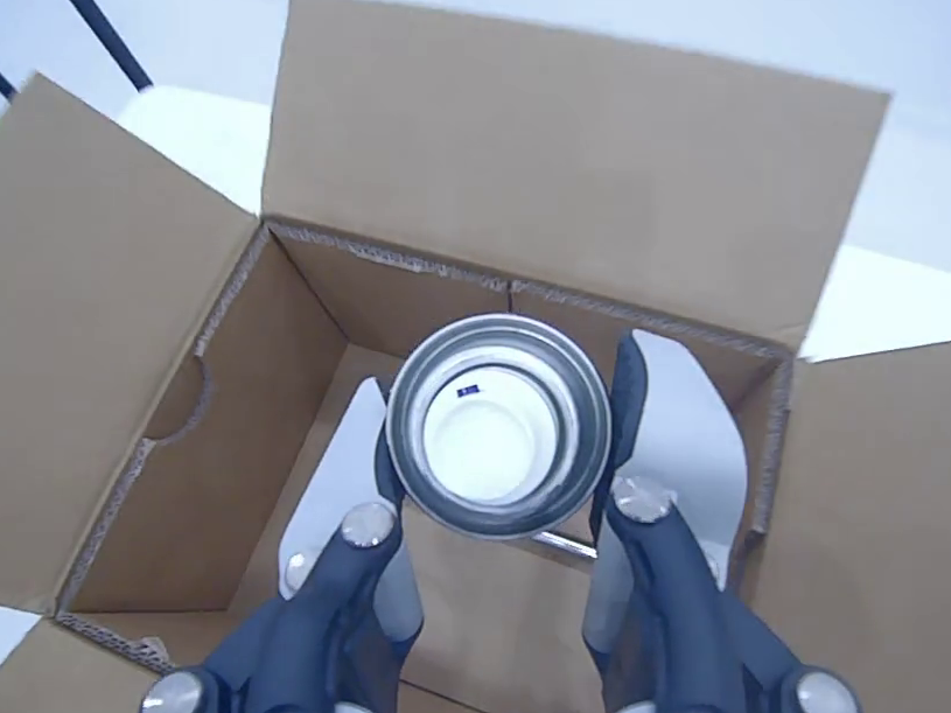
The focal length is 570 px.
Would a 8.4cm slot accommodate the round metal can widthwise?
yes
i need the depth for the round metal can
10.3cm or so.
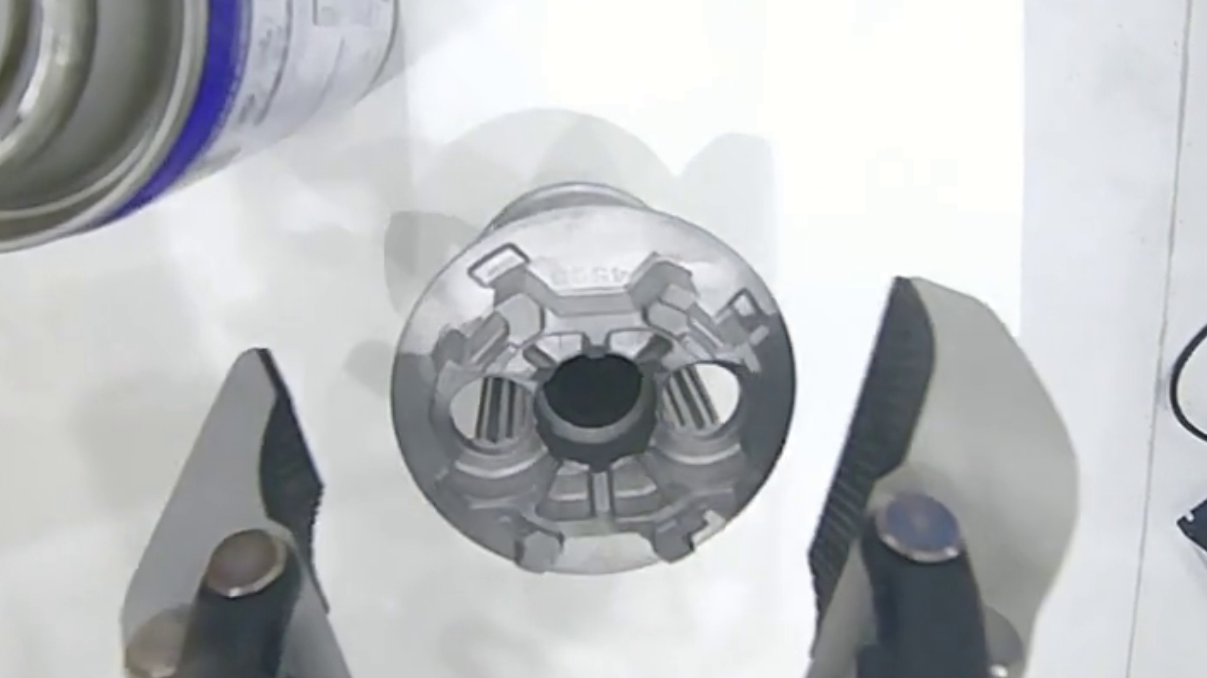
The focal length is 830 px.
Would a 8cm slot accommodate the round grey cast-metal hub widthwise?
yes
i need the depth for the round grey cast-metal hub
11.8cm or so.
